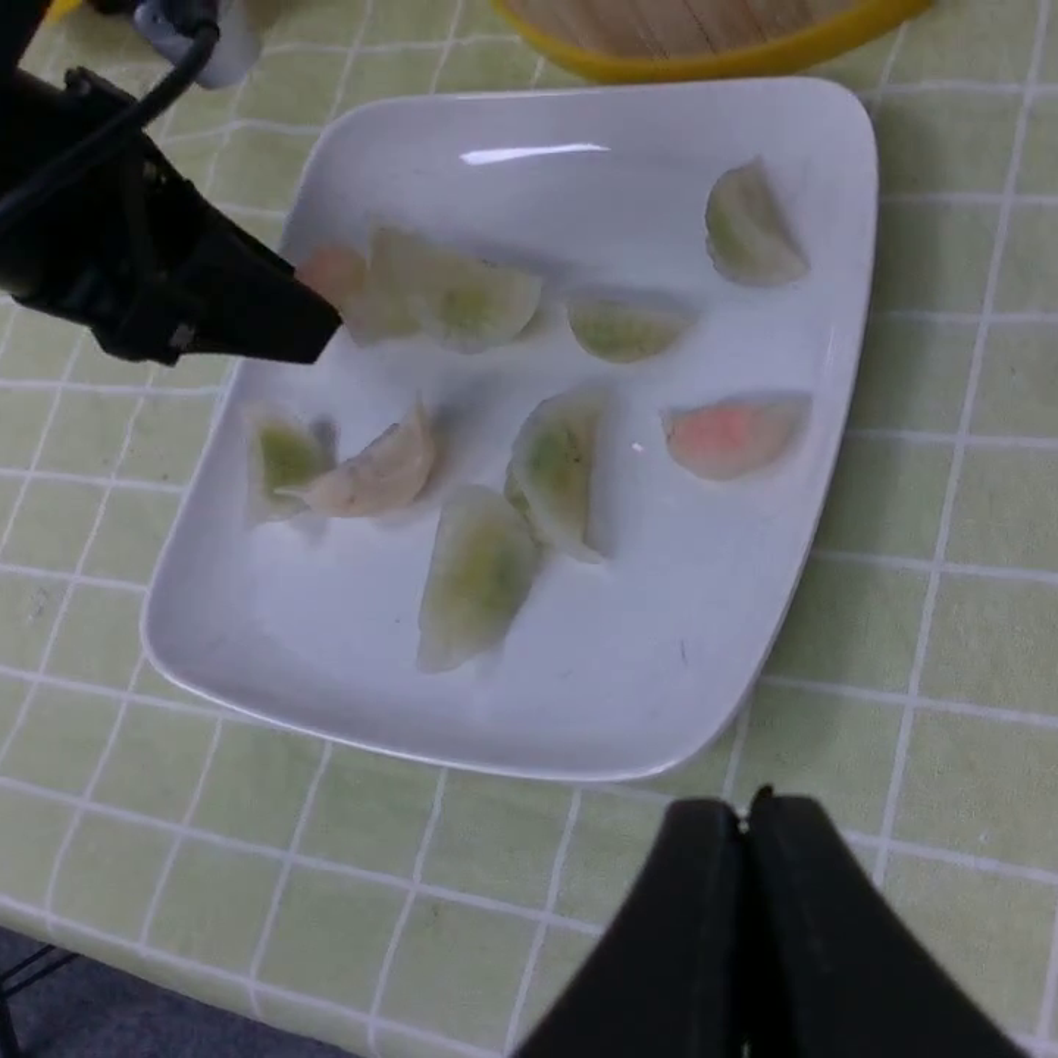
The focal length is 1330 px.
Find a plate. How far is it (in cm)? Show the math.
Pixel: (556, 181)
Edge pixels: (420, 760), (627, 88)
Span in the image = √((627 - 420)² + (760 - 88)²) = 703 px
Physical span ≈ 24.1 cm
Depth = focal length × physical span / span in the image = 1330 × 24.1 / 703 = 45.6 cm
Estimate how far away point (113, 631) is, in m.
0.493
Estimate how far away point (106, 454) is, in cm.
53.2
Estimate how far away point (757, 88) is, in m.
0.438
